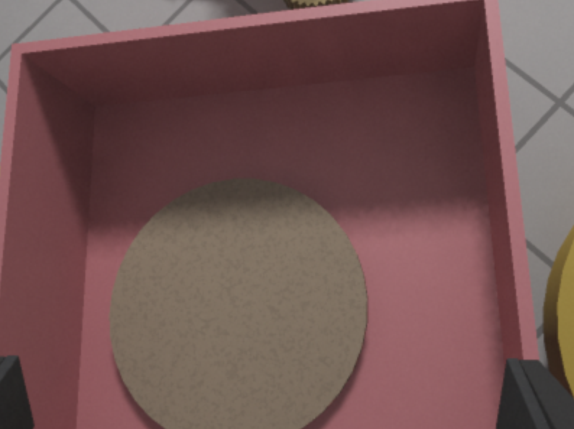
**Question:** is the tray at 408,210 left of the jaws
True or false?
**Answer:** False

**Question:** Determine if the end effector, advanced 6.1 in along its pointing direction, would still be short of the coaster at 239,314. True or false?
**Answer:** False

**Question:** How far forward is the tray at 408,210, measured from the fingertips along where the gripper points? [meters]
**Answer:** Approximately 0.096 m

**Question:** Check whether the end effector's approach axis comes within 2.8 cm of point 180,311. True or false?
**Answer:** False

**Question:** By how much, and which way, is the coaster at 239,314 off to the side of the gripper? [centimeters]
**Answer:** 1.7 cm to the left

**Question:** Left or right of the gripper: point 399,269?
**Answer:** Right

